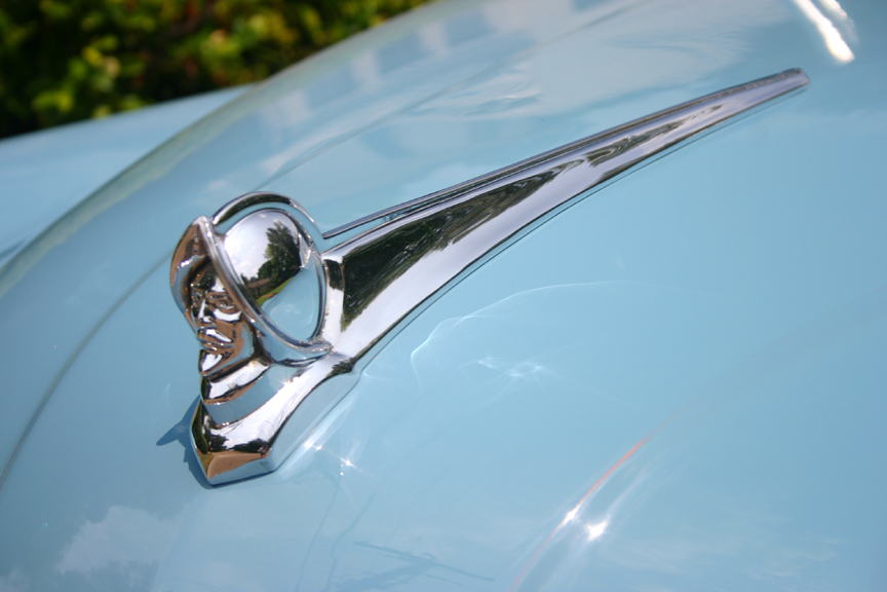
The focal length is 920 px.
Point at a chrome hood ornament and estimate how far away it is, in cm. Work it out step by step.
Location: (371, 275)
Endpoints: (201, 368), (797, 70)
Size in pixels = √((797 - 201)² + (368 - 70)²) = 666 px
Physical size ≈ 33.0 cm
Distance from the camera = focal length · physical size / size in pixels = 920 · 33.0 / 666 = 45.6 cm
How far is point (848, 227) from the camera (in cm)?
50.6
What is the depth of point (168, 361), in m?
0.509
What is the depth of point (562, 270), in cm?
49.2
